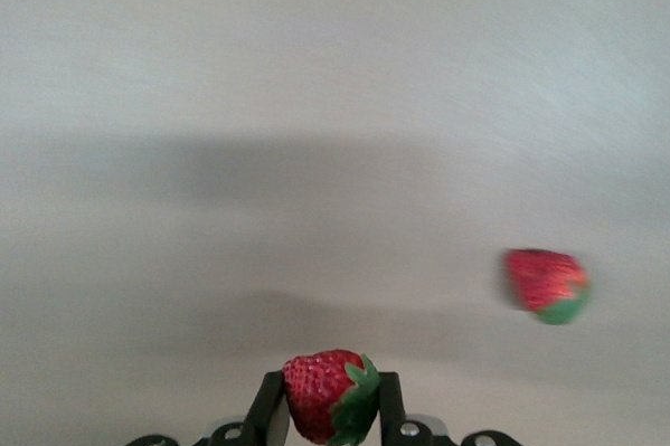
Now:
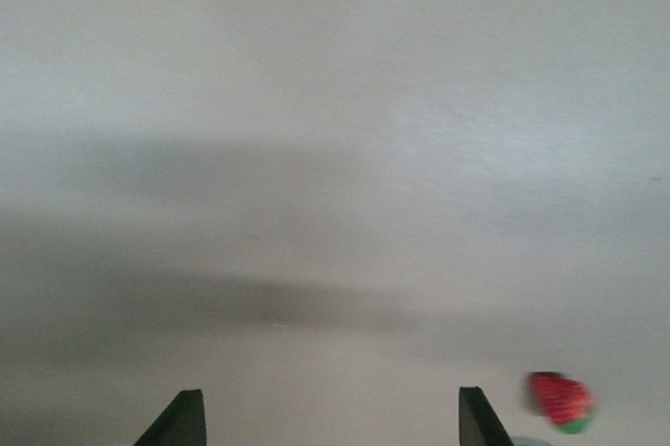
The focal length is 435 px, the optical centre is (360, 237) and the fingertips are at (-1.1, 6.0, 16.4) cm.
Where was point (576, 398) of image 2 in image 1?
[561, 273]
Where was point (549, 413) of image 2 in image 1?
[526, 299]
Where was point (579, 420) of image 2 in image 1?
[566, 303]
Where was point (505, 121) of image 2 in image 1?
out of view
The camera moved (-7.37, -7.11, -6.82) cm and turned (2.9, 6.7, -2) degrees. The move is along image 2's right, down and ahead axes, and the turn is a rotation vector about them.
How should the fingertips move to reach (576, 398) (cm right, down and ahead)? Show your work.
In image 1: (561, 273)
Lens distortion: small
With the camera's turn undone = (561, 273) rotated by (-2.9, -6.7, 2) degrees = (501, 299)
Shift in y = 299 - 398 = -99 px
Pixels from centre = 299 - 237 = 62 px
Depth = (focal length * move down - pixels from centre * move ahead) / shift = (435 * (-7.11) - 62 * (-6.82)) / (-99) = (-3092.85 - (-422.84)) / (-99) = -2670.01 / (-99) = 27.0 cm
Right of the camera ≈ 13.6 cm
Down from the camera ≈ 10.1 cm
From the fingertips = (right, down, depth) - fingertips = (13.6, 10.1, 27.0) - (-1.1, 6.0, 16.4) = (14.7, 4.1, 10.6) cm
Between the fingers? no
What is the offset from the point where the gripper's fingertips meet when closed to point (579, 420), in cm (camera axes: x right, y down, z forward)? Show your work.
In image 1: (566, 303)
Lens distortion: small
With the camera's turn undone = (566, 303) rotated by (-2.9, -6.7, 2) degrees = (506, 328)
Shift in y = 328 - 420 = -92 px
Pixels from centre = 328 - 237 = 91 px
Depth = (focal length * move down - pixels from centre * move ahead) / shift = (435 * (-7.11) - 91 * (-6.82)) / (-92) = (-3092.85 - (-620.62)) / (-92) = -2472.23 / (-92) = 26.9 cm
Right of the camera ≈ 13.8 cm
Down from the camera ≈ 11.5 cm
From the fingertips = (right, down, depth) - fingertips = (13.8, 11.5, 26.9) - (-1.1, 6.0, 16.4) = (14.9, 5.5, 10.5) cm
Between the fingers? no
